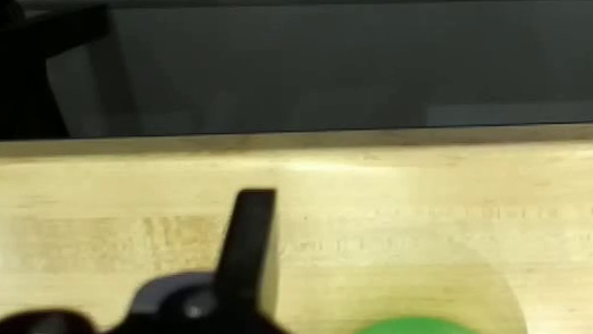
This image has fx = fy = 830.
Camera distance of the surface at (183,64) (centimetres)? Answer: The camera is 125.3 centimetres from the surface at (183,64).
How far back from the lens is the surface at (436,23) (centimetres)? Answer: The camera is 118.1 centimetres from the surface at (436,23).
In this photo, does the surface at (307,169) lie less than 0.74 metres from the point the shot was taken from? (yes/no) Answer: Yes.
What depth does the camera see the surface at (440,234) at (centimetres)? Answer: Looks like 36.5 centimetres.
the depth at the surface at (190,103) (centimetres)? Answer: 126.4 centimetres or so.
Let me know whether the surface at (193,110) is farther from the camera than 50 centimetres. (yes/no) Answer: Yes.
